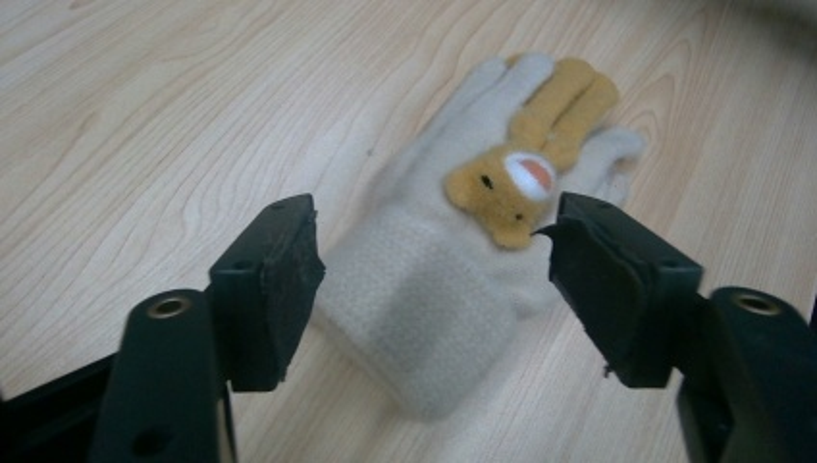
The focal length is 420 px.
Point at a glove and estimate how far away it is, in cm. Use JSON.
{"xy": [426, 294], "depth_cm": 14.9}
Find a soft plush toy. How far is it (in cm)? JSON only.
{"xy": [500, 188], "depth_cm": 15.7}
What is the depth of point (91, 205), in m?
0.188
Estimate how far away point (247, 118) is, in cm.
21.5
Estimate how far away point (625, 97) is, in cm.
25.4
